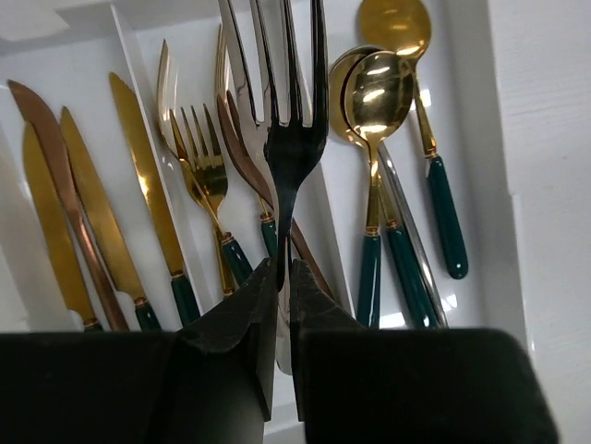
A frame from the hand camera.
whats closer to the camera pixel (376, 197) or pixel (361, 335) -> pixel (361, 335)
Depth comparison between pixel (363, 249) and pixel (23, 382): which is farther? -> Looks like pixel (363, 249).
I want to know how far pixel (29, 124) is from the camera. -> About 18.5 centimeters.
